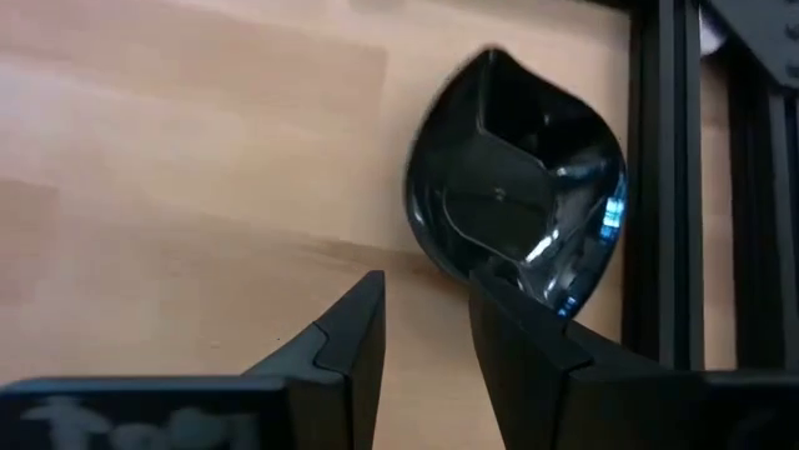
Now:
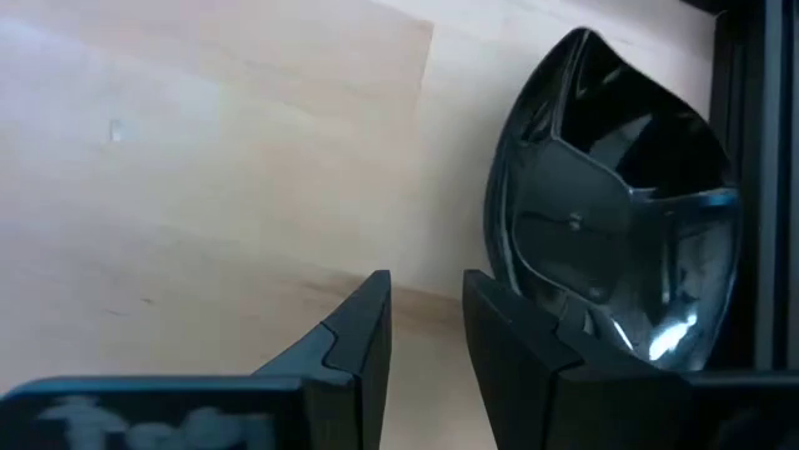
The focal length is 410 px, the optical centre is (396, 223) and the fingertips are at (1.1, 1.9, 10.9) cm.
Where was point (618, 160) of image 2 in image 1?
[534, 146]
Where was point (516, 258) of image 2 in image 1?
[448, 225]
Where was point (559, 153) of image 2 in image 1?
[483, 136]
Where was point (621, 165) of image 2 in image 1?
[537, 150]
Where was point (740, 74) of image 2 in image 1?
[639, 66]
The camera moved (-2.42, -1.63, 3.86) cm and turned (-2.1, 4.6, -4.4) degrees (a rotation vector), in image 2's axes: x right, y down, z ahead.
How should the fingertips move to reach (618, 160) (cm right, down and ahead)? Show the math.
Same point in image 1: (534, 146)
Lens distortion: small
Corrected for the turn = (534, 146) rotated by (2.1, -4.6, 4.4) degrees = (505, 142)
Disparity in x = 505 - 618 = -113 px
Pixels from centre = 505 - 396 = 109 px
Depth = (focal length × move right - pixels from centre × move ahead) / disparity = (410 × (-2.42) - 109 × 3.86) / (-113) = (-992.2 - 420.74) / (-113) = -1412.94 / (-113) = 12.5 cm
Right of the camera = (x - centre x) × depth / focal length = (618 - 396) × 12.5 / 410 = 6.8 cm
Down from the camera = (y - centre y) × depth / focal length = (160 - 223) × 12.5 / 410 = -1.9 cm
From the fingertips = (right, down, depth) - fingertips = (6.8, -1.9, 12.5) - (1.1, 1.9, 10.9) = (5.7, -3.8, 1.6) cm
Would the fingertips close on that exact spot? no
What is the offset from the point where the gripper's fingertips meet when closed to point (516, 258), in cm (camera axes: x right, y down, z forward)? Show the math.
Same point in image 1: (448, 225)
Lens distortion: small
Corrected for the turn = (448, 225) rotated by (2.1, -4.6, 4.4) degrees = (415, 213)
Disparity in x = 415 - 516 = -101 px
Pixels from centre = 415 - 396 = 19 px
Depth = (focal length × move right - pixels from centre × move ahead) / disparity = (410 × (-2.42) - 19 × 3.86) / (-101) = (-992.2 - 73.34) / (-101) = -1065.54 / (-101) = 10.5 cm
Right of the camera = (x - centre x) × depth / focal length = (516 - 396) × 10.5 / 410 = 3.1 cm
Down from the camera = (y - centre y) × depth / focal length = (258 - 223) × 10.5 / 410 = 0.9 cm
From the fingertips = (right, down, depth) - fingertips = (3.1, 0.9, 10.5) - (1.1, 1.9, 10.9) = (2.0, -1.0, -0.4) cm
Would the fingertips close on that exact spot? maybe
